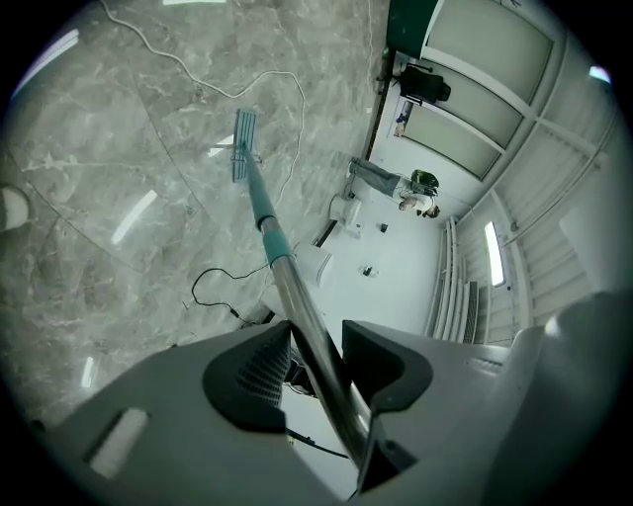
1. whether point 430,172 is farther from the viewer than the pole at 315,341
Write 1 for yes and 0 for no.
1
